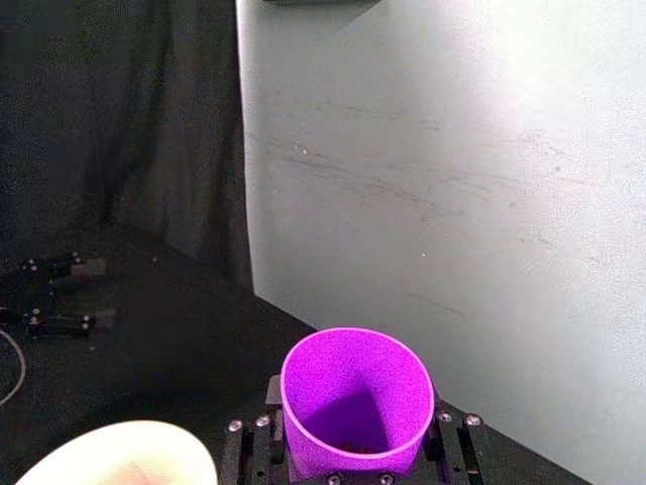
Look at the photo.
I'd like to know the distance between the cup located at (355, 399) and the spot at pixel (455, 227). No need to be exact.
~24 in
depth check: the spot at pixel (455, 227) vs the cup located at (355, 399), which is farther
the spot at pixel (455, 227)
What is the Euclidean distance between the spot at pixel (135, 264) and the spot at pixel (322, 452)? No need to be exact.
~27 in
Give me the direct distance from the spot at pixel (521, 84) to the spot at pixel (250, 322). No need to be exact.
~21 in
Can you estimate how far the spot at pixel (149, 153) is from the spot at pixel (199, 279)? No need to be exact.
~15 in
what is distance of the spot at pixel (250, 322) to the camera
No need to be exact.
~23 in
